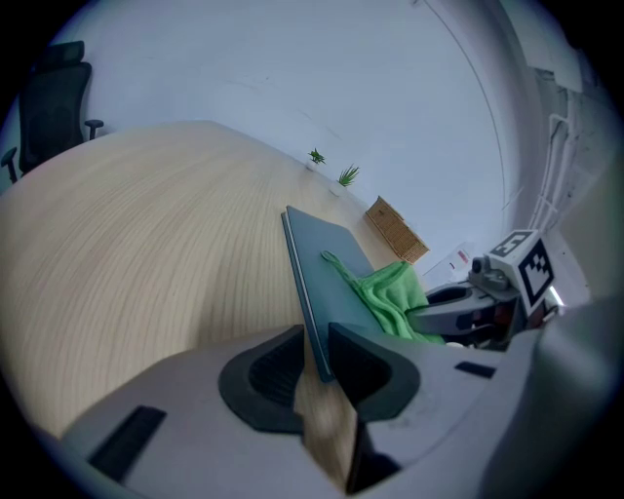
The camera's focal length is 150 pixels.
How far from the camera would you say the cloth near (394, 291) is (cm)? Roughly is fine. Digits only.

16

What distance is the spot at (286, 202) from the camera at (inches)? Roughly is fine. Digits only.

11

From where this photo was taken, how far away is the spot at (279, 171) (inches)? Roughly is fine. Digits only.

15

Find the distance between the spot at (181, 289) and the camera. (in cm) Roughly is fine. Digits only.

9

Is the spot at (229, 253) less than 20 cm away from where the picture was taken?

yep

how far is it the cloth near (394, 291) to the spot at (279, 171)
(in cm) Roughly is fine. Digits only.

41

